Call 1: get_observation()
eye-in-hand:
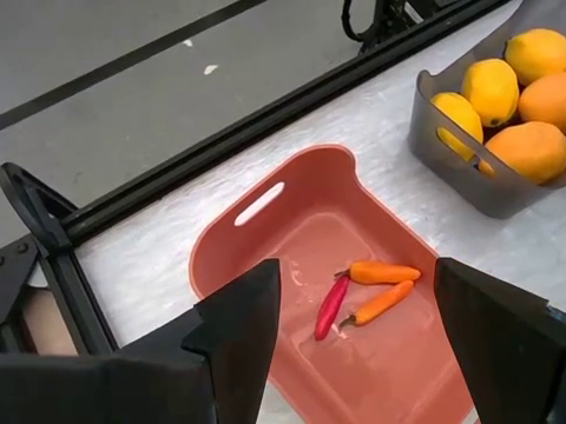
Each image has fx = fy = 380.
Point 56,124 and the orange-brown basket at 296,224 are 153.3 centimeters apart.
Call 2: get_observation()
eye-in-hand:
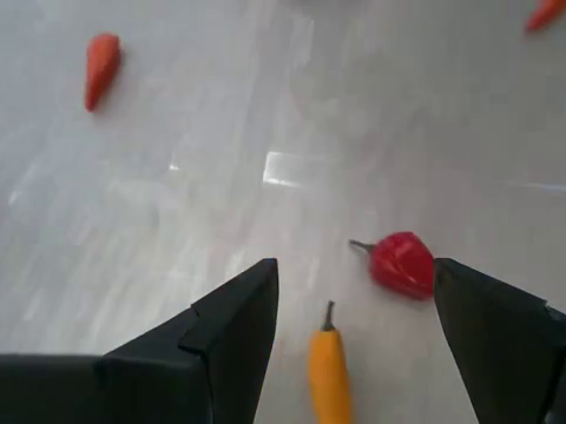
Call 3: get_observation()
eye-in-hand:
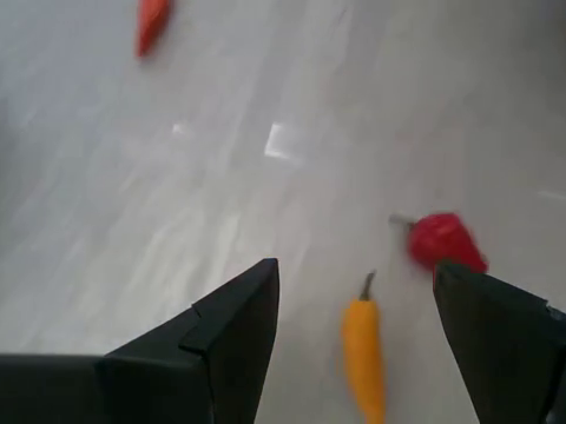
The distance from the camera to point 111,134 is 20.4 centimeters.
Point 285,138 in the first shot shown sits 37.9 centimeters from the camera.
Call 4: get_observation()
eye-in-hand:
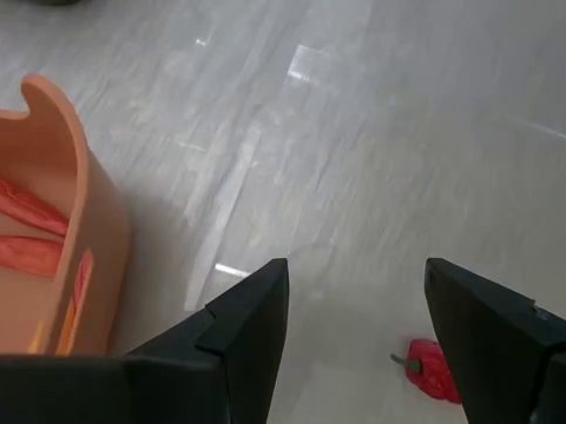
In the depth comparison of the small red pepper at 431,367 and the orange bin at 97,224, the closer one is the orange bin.
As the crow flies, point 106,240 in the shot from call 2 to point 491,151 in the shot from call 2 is 21.3 centimeters.
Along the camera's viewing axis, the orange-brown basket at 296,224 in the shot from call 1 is 33.2 centimeters out.
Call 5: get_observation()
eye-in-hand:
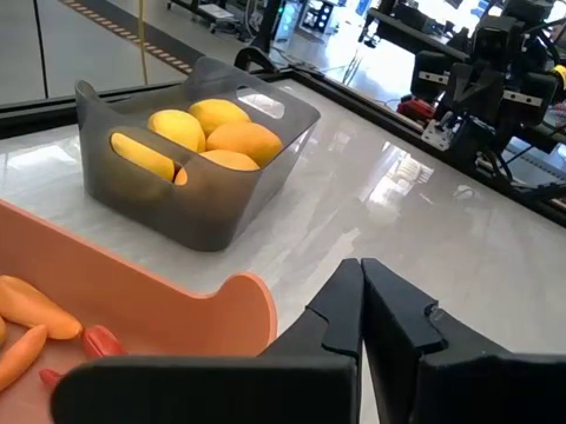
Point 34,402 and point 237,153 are 21.0 centimeters apart.
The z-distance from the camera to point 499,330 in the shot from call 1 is 7.0 centimeters.
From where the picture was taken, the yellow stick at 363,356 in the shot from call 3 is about 15.6 centimeters away.
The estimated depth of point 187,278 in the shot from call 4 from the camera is 18.5 centimeters.
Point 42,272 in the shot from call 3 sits 17.9 centimeters from the camera.
